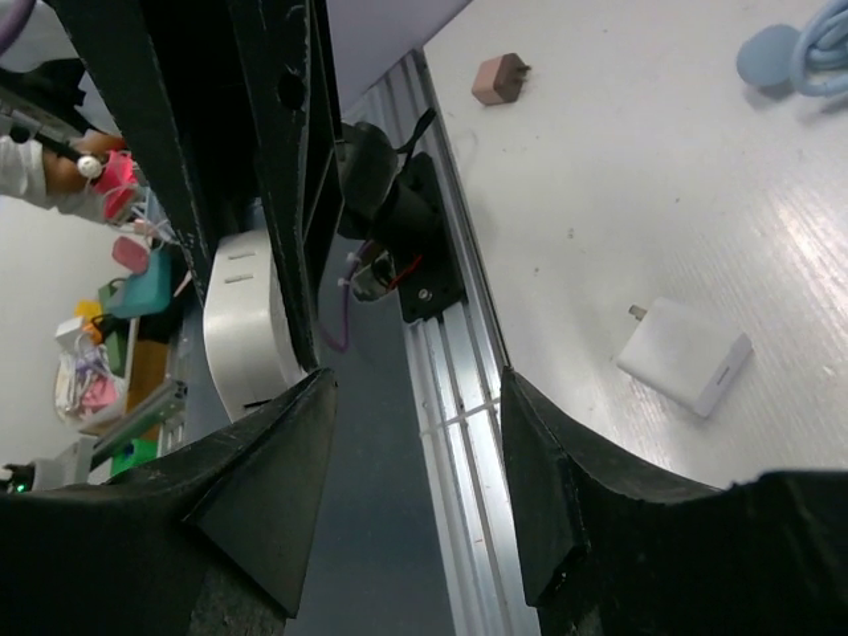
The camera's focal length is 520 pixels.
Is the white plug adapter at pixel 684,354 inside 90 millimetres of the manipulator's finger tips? no
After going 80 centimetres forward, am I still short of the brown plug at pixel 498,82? no
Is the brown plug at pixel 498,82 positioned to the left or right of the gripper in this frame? right
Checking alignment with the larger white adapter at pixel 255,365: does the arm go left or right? left
